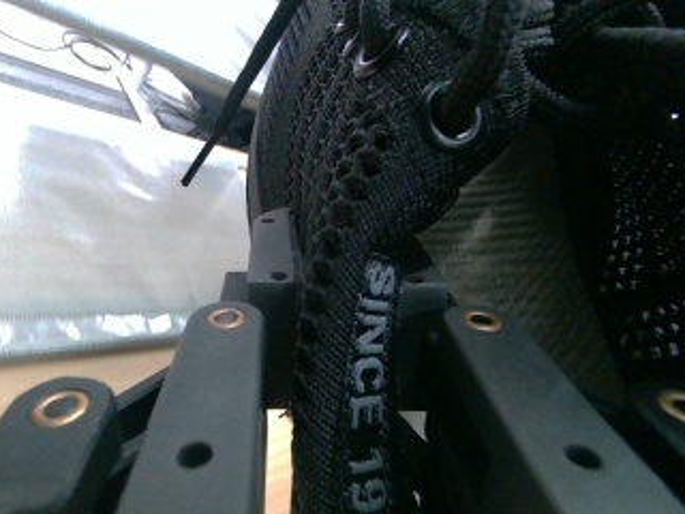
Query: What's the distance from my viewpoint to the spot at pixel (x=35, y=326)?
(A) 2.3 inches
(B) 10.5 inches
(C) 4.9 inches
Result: B
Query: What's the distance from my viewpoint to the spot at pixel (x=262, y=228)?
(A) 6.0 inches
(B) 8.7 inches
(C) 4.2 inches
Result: C
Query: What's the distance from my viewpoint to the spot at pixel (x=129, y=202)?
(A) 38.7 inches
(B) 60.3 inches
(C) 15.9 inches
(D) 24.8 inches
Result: C
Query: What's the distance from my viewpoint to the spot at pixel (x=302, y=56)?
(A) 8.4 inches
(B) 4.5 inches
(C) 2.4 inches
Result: B
